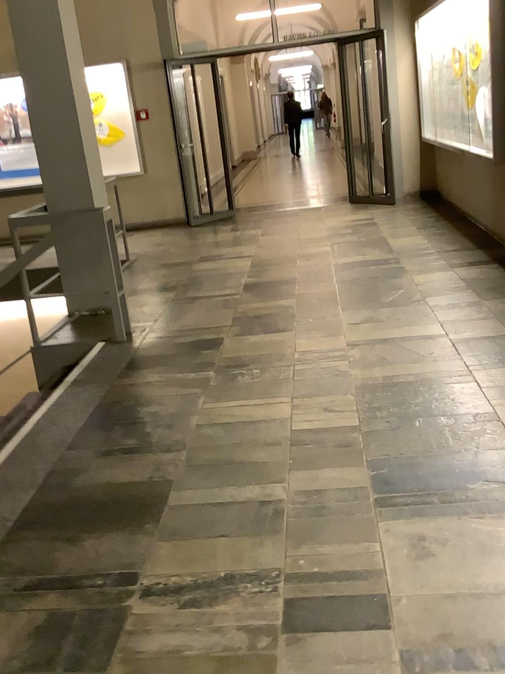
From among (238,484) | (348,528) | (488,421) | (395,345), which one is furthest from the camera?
(395,345)

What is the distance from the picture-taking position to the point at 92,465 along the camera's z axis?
122 inches

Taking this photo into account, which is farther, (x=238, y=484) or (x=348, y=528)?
(x=238, y=484)

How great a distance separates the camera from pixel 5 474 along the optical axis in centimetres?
308

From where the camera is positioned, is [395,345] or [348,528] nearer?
[348,528]

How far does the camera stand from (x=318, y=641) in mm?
1929

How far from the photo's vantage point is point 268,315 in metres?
4.85

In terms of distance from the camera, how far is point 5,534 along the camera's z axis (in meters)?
2.60

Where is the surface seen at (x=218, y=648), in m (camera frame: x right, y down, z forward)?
(-0.09, 0.84, 1.95)

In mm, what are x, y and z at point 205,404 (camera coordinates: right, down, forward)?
(-238, 342, 3574)

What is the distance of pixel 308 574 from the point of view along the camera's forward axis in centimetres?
220

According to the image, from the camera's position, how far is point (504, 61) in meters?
4.77

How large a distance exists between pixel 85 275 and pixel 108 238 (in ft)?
0.99

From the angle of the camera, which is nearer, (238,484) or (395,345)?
(238,484)

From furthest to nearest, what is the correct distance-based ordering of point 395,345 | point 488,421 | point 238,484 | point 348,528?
point 395,345 → point 488,421 → point 238,484 → point 348,528

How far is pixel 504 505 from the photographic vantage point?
95.5 inches

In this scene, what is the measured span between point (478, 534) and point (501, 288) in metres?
2.89

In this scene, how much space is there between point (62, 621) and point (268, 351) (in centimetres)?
231

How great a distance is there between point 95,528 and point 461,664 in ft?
4.43

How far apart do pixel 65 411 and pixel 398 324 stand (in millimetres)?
2032

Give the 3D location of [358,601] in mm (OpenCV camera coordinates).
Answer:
(303, 755, 2060)

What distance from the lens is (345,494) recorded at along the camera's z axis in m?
2.61

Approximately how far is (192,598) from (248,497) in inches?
22.4
